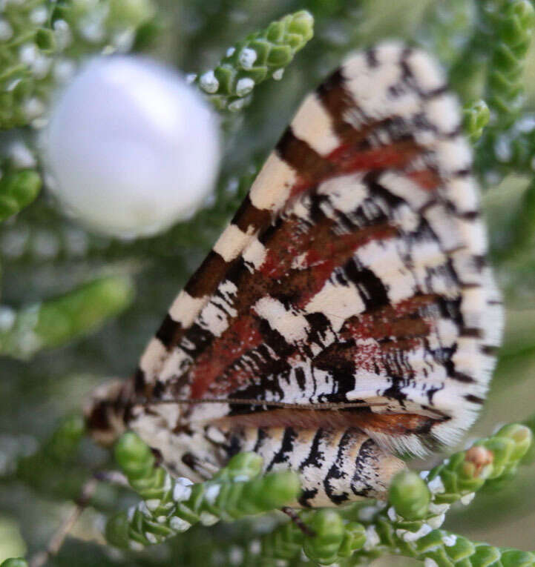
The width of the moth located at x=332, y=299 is 1.3 cm.
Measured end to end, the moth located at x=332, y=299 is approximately 1.9 cm.
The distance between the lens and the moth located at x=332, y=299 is 4.1 cm.
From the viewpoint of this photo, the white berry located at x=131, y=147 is 3.1 cm away.
